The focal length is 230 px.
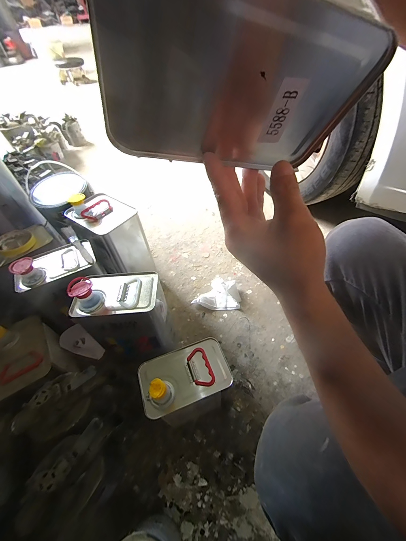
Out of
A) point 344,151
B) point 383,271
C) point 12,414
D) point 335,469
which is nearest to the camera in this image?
point 335,469

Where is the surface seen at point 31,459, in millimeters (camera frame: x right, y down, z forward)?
(-332, 370, 434)

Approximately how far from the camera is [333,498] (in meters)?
0.192

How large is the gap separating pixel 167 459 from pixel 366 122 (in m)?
1.016

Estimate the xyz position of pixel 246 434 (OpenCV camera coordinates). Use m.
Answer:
(0.101, 0.377, 0.497)

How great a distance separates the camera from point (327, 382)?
0.180m

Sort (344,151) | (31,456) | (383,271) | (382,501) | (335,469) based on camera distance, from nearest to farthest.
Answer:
(382,501)
(335,469)
(383,271)
(31,456)
(344,151)

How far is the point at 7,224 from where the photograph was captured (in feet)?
2.136

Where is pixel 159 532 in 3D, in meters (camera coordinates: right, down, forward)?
(-0.068, 0.414, 0.340)

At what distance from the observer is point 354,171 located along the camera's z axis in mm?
741

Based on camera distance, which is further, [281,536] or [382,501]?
[281,536]

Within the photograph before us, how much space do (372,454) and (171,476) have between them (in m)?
0.461

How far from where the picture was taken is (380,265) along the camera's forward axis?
1.109ft

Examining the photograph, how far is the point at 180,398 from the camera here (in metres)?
0.428

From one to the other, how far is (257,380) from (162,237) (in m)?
0.655

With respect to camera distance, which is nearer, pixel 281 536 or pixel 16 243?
pixel 281 536

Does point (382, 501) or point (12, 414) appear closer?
point (382, 501)

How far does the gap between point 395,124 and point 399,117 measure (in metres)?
0.018

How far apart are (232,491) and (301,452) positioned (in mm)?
347

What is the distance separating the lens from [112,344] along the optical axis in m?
0.522

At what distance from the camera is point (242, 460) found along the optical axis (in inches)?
18.49

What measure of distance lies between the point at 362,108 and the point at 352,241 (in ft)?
1.765

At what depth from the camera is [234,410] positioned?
0.529 metres
